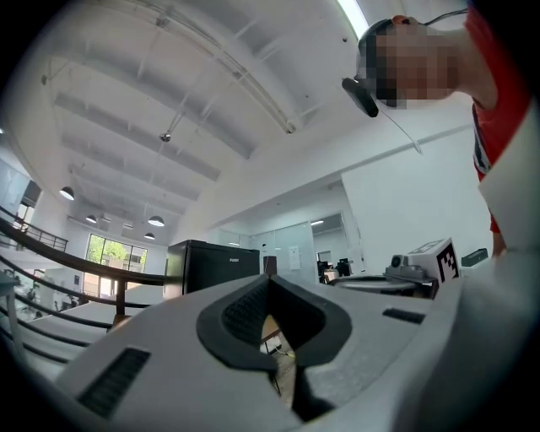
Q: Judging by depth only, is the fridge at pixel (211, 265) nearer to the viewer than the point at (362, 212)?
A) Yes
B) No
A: A
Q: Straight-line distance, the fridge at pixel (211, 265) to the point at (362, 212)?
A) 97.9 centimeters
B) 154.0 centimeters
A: B
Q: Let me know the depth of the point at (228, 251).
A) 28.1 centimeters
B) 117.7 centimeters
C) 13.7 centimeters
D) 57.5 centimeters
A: D
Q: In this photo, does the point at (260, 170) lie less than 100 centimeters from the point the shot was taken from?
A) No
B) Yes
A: A
